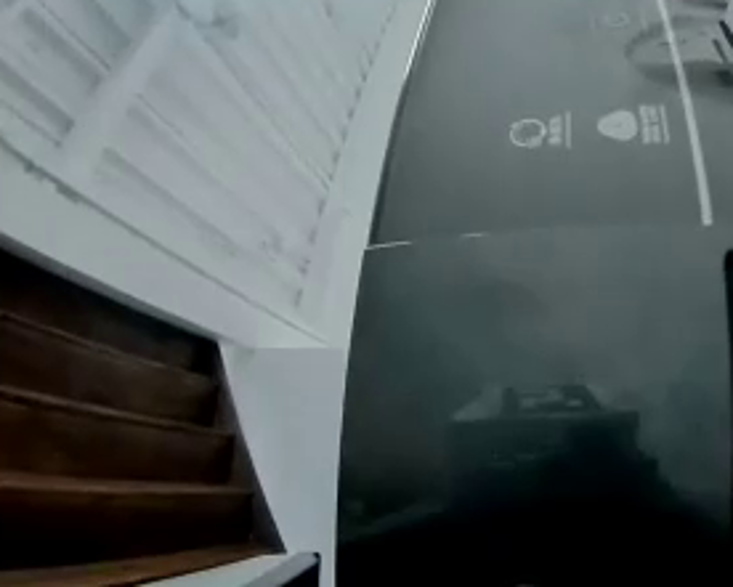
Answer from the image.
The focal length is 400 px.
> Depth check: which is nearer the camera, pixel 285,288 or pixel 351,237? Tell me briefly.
Pixel 285,288 sits closer.
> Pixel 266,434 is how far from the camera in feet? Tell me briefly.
Roughly 5.9 feet from the viewpoint.
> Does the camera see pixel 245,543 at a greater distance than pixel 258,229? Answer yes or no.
no
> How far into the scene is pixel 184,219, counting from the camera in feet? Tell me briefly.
It's 7.0 feet away.
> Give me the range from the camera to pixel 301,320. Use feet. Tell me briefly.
The camera is 8.5 feet from pixel 301,320.
